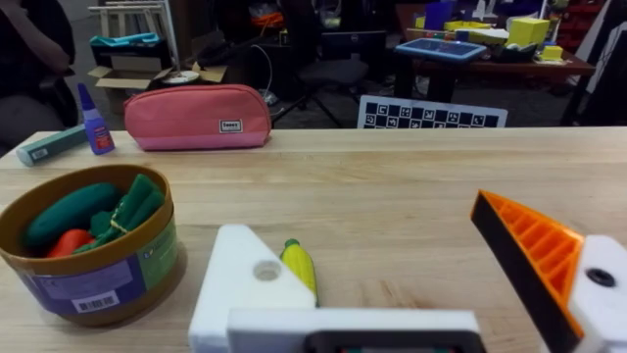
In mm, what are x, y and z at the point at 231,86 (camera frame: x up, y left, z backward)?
(153, 129, -584)

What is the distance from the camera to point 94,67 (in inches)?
130.49

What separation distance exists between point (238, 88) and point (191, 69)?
2.860m

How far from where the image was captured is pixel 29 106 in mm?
1428

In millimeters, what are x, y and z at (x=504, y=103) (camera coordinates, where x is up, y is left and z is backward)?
(683, -1725, -3184)

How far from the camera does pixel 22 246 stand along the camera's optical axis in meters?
0.330

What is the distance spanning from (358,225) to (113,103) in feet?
10.359

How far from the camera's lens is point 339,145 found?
61.6 centimetres

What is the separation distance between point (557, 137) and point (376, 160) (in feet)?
1.140

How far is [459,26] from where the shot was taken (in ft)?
6.192

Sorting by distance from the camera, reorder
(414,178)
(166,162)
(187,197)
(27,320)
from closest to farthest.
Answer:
(27,320), (187,197), (414,178), (166,162)

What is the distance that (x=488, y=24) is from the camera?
6.590 ft

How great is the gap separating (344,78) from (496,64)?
108.7 cm

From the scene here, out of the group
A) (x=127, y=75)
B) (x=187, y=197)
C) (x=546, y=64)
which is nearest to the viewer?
(x=187, y=197)

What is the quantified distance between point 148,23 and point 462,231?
3672 mm

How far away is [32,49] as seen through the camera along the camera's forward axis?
1.470 meters

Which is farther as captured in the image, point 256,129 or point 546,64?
point 546,64

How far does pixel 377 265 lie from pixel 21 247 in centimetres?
34.6

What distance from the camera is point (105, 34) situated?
3.340 meters

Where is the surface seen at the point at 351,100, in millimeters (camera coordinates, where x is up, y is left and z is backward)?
(704, -359, -3160)

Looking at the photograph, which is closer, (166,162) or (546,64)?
(166,162)

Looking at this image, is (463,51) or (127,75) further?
(127,75)

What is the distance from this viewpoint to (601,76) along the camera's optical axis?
2263mm
